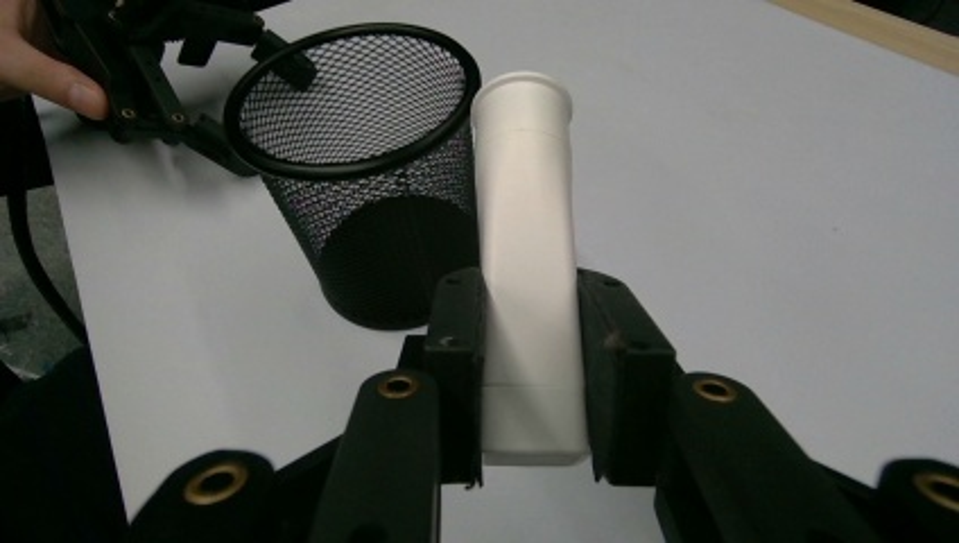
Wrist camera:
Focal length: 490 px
**Question:** Before I do anything, I need to know how wide the white tube is. (Unit: cm) Tell me briefly.
**Answer:** Around 1.8 centimeters, I'd say.

